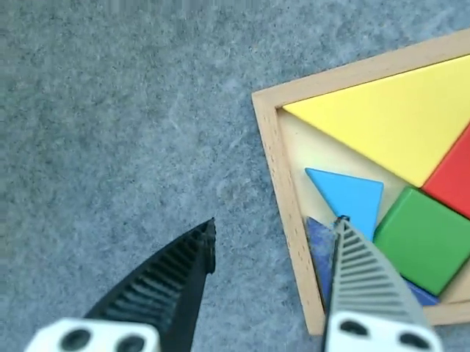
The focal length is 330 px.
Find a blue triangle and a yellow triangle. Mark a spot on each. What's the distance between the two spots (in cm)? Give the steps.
Blue triangle: at (353, 197), depth ≈ 15.0 cm
Yellow triangle: at (402, 120), depth ≈ 14.1 cm
Difference across the image ≈ 3.7 cm
Depth difference = 15.0 - 14.1 = 0.9 cm
Total distance = √(difference across the image² + depth difference²) = √(3.7² + 0.9²) = 3.8 cm
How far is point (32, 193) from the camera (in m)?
0.203
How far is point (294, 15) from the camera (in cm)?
15.6
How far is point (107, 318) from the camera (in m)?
0.080
